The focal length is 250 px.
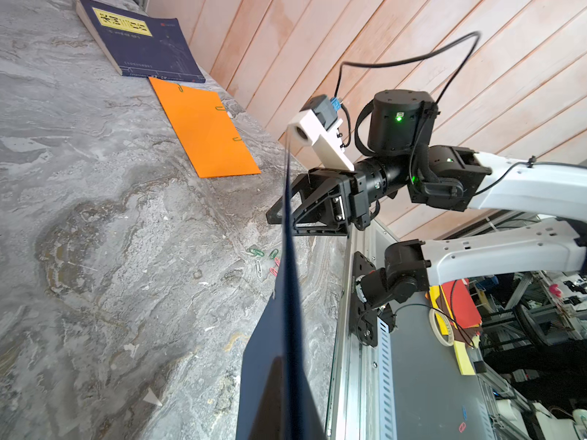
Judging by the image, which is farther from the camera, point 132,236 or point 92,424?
point 132,236

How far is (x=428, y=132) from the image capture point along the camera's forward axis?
29.9 centimetres

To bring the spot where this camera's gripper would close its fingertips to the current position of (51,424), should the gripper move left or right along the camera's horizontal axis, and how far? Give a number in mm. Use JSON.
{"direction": "left", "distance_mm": 185}

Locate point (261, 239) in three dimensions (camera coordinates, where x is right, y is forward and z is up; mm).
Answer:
(-55, 420, -33)

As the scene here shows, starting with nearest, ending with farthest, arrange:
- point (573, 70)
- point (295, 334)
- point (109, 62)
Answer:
point (295, 334) → point (109, 62) → point (573, 70)

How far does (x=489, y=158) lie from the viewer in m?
0.332

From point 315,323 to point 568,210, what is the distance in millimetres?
367

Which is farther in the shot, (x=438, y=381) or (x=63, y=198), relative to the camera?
(x=438, y=381)

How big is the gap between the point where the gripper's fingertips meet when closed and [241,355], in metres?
0.239

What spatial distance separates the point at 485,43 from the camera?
502 mm

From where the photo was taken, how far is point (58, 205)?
0.840ft

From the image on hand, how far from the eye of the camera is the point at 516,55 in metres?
0.501

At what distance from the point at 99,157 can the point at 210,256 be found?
0.184 m

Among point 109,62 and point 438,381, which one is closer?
point 109,62

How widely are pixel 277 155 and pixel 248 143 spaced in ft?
0.263

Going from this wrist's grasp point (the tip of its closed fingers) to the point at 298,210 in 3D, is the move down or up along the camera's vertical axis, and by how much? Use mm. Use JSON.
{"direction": "up", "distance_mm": 61}

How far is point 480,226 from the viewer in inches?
26.13

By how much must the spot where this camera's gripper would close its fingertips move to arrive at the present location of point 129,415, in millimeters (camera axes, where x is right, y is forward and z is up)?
(-143, 117, -111)

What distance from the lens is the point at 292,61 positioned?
1.922ft

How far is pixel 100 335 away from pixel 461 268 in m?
0.505

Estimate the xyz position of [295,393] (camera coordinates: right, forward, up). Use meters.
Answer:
(0.001, 0.071, -0.047)

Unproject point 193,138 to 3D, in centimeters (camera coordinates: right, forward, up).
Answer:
(-17.8, 43.4, 13.4)

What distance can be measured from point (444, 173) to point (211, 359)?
13.66 inches

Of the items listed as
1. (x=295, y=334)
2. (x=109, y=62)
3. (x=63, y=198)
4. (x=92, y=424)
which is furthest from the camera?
(x=109, y=62)

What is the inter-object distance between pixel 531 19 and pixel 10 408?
852 millimetres

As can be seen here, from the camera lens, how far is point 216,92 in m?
0.557

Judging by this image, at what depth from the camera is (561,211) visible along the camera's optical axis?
330mm
